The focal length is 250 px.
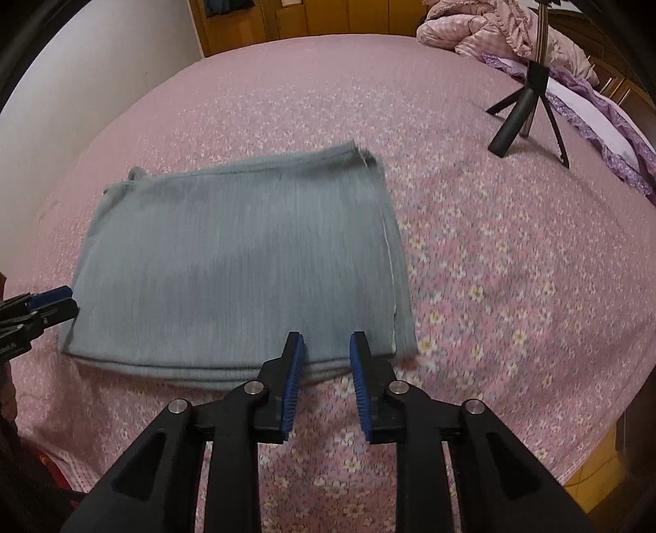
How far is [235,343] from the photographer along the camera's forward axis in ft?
0.42

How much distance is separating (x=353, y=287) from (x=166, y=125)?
1.550 ft

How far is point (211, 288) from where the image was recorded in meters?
0.14

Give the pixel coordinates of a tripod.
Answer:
(527,103)

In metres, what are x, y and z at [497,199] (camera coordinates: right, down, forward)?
(0.149, -0.069, 0.174)

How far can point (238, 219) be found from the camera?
16.1 centimetres

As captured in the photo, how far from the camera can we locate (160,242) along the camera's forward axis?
16.3 centimetres

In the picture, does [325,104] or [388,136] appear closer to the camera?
[388,136]

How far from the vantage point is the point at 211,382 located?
12.2 centimetres

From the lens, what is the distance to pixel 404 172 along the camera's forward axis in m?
0.19

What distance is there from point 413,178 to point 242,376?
0.626 ft

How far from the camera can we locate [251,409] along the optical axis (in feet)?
0.22

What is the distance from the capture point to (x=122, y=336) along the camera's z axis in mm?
134

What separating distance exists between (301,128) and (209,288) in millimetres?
205

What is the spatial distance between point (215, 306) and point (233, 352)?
0.098 ft

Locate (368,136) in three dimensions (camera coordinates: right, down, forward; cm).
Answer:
(4.4, -14.6, 22.6)

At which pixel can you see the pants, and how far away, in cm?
(242, 267), 14.5 cm

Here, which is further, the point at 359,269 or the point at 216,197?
the point at 216,197

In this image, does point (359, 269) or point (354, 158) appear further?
point (354, 158)
